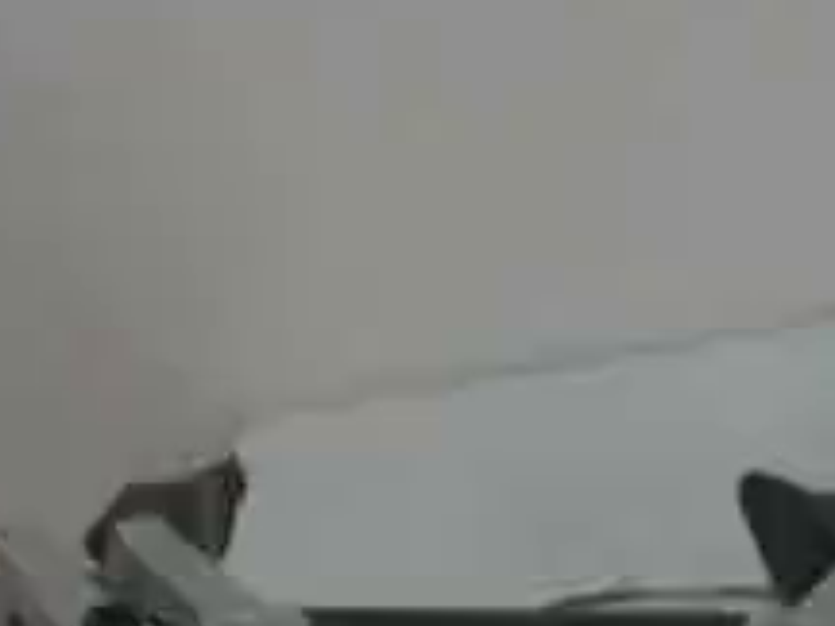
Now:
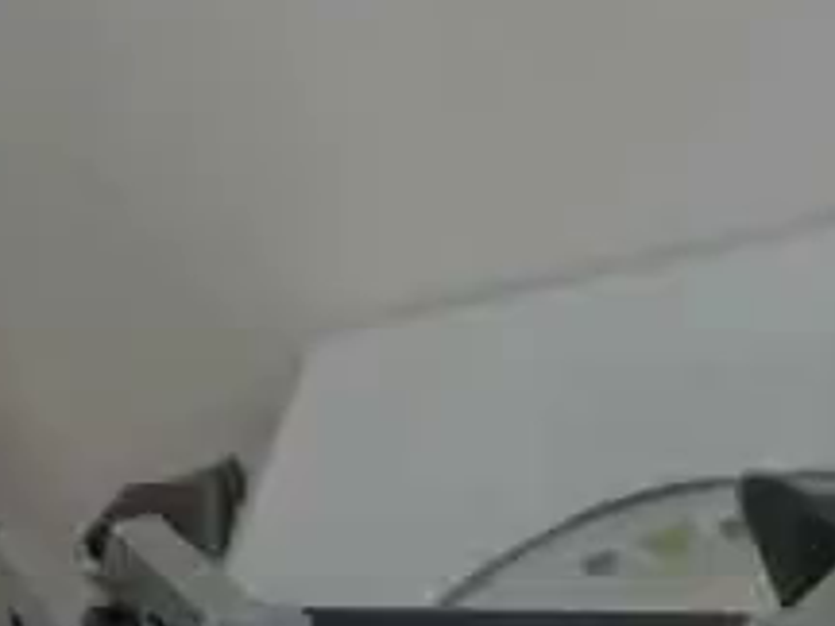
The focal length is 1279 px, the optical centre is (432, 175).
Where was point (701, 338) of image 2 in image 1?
[631, 443]
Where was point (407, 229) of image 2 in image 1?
[344, 317]
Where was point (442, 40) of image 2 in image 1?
[388, 132]
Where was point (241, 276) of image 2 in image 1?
[175, 355]
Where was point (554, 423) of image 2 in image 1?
[480, 524]
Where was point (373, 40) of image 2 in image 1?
[319, 128]
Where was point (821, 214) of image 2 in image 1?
[754, 322]
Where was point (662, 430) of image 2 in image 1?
[587, 538]
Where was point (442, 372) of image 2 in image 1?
[371, 465]
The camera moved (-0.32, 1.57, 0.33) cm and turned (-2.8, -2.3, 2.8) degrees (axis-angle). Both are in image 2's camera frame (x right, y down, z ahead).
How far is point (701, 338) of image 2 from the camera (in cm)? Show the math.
In image 1: (631, 443)
Lens distortion: small
With the camera's turn undone = (631, 443) rotated by (2.8, 2.3, -2.8) degrees = (693, 369)
Shift in y = 369 - 338 = 31 px
Pixels from centre = 369 - 175 = 194 px
Depth = (focal length · move down - pixels from centre · move ahead) / shift = (1279 · 1.57 - 194 · 0.33) / 31 = (2008.03 - 64.02) / 31 = 1944.01 / 31 = 62.7 cm
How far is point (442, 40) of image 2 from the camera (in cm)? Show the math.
In image 1: (388, 132)
Lens distortion: small
With the camera's turn undone = (388, 132) rotated by (2.8, 2.3, -2.8) degrees = (436, 70)
Shift in y = 70 - 40 = 30 px
Pixels from centre = 70 - 175 = -105 px
Depth = (focal length · move down - pixels from centre · move ahead) / shift = (1279 · 1.57 - (-105) · 0.33) / 30 = (2008.03 - (-34.65)) / 30 = 2042.68 / 30 = 68.1 cm
